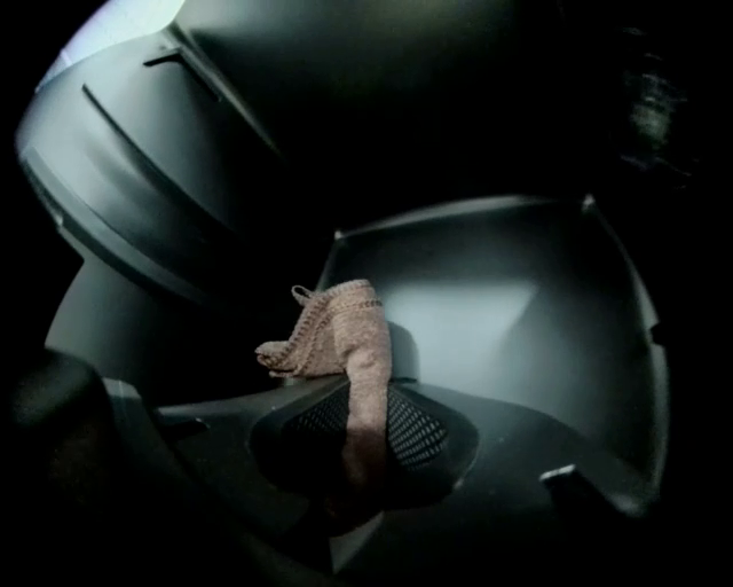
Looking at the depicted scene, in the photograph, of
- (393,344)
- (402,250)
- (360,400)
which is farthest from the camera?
(402,250)

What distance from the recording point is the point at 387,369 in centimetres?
10.0

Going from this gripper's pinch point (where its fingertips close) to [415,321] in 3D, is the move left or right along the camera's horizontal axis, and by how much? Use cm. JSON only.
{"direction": "right", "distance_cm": 4.2}

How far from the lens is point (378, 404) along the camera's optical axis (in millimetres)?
94

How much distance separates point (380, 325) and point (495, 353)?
0.245ft

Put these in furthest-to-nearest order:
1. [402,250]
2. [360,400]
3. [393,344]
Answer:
[402,250], [393,344], [360,400]

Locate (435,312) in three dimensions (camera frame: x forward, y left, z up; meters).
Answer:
(0.118, -0.049, -0.015)

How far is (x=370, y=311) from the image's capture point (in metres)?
0.105

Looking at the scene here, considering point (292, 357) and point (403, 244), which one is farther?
point (403, 244)

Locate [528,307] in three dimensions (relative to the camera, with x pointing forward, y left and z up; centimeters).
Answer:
(9.0, -10.7, -1.1)

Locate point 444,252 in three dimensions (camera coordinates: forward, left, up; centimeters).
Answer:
(13.5, -6.4, 3.2)

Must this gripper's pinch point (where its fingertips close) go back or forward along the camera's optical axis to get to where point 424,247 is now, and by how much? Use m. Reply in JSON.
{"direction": "forward", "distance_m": 0.040}

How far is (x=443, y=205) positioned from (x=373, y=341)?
5.50 inches

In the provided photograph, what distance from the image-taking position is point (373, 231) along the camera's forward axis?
0.596ft

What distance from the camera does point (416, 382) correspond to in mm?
100

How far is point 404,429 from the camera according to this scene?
7.4cm

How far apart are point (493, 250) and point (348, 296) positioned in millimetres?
117

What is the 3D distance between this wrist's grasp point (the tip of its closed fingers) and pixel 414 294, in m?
0.071

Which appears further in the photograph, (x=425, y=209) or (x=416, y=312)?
(x=425, y=209)

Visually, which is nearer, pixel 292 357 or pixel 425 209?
pixel 292 357

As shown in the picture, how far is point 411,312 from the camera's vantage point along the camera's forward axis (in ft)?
0.412

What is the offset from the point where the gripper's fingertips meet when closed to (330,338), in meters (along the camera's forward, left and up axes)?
(0.002, 0.017, 0.022)

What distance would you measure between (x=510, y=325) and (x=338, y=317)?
11.1 centimetres

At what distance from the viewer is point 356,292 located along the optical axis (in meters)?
0.107

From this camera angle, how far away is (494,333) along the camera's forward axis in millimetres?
95

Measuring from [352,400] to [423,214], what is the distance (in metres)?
0.168

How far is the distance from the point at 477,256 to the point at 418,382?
0.339 feet
